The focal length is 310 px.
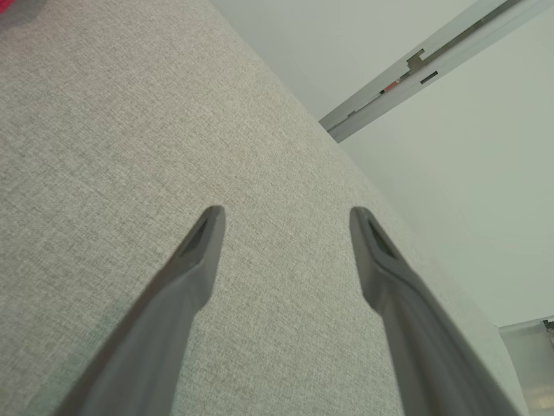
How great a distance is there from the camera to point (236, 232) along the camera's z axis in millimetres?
208

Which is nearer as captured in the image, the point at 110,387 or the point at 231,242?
the point at 110,387

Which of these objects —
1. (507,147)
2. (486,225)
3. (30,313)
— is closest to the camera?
(30,313)

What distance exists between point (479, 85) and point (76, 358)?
2.390 feet

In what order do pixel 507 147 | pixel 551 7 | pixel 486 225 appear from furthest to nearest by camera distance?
pixel 486 225 → pixel 507 147 → pixel 551 7

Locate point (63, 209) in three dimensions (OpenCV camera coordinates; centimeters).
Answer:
(-9.9, 0.1, 14.3)

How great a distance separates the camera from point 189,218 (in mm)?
187

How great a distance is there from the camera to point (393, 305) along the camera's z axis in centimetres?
7.4

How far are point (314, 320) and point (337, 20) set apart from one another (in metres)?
0.556

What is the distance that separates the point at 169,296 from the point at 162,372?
1.6cm

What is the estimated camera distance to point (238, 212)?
21.6cm

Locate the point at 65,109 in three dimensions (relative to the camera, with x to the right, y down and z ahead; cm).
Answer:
(-11.2, -5.3, 16.2)

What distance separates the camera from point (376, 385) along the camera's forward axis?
0.243 metres

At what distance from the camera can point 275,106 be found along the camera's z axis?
323mm

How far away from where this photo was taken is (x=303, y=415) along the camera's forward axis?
188 millimetres

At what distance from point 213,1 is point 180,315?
0.672m

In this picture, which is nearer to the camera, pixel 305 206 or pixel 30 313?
pixel 30 313

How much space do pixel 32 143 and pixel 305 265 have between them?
18.6cm

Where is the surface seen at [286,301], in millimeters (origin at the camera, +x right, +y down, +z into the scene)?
(7, 64, 213)

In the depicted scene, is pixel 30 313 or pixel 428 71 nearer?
pixel 30 313

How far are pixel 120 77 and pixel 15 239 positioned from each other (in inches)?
4.71

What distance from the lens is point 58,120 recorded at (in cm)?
15.7

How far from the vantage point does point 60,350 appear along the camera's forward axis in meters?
0.124
